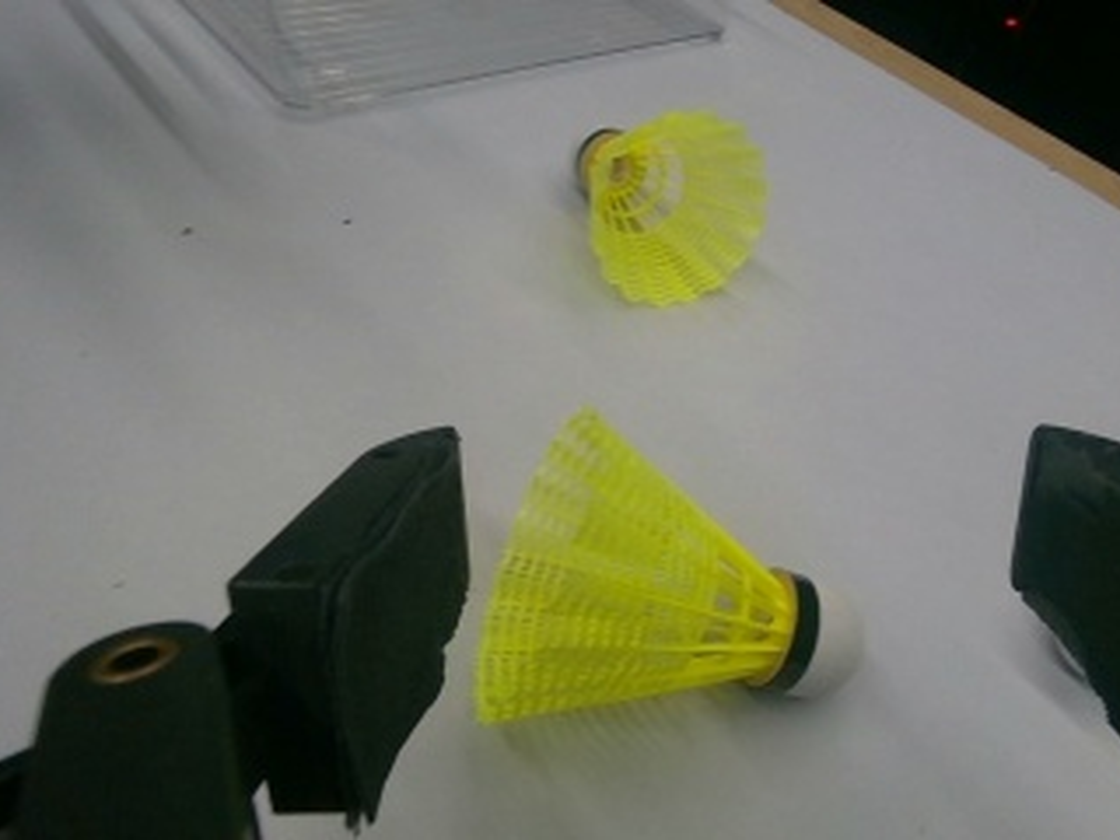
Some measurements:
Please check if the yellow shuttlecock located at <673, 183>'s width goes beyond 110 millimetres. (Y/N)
N
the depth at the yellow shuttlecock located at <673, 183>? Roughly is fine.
About 27 centimetres
